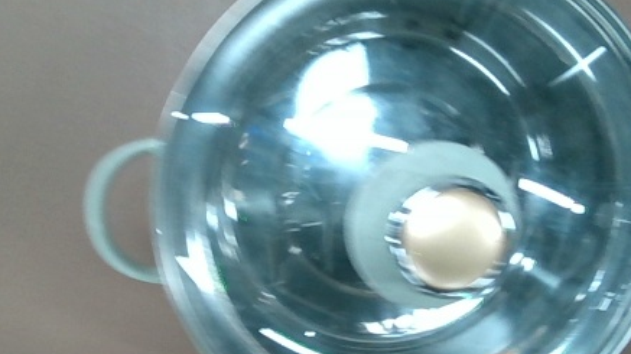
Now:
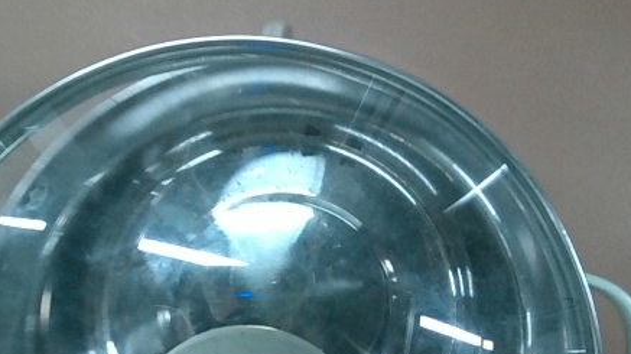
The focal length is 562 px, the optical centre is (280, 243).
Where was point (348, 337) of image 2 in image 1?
hidden
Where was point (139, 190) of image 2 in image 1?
[289, 65]
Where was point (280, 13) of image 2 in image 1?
out of view
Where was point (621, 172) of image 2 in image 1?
out of view
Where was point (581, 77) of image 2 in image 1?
out of view
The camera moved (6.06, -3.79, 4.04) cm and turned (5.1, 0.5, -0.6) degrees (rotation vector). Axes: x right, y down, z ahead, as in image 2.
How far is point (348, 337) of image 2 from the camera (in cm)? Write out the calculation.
Match in image 1: hidden, so can't triangulate
Depth: about 26.7 cm
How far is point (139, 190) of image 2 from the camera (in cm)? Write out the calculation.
Match in image 1: (289, 65)
Lens distortion: small
Without the rotation = (289, 65) rotated by (-5.1, -0.5, 0.6) degrees = (285, 119)
Disparity in x = 285 - 139 = 146 px
Pixels from centre = 285 - 280 = 5 px
Depth = (focal length * move right - pixels from centre * move ahead) / disparity = (562 * 6.06 - 5 * 4.04) / 146 = (3405.72 - 20.2) / 146 = 3385.52 / 146 = 23.2 cm
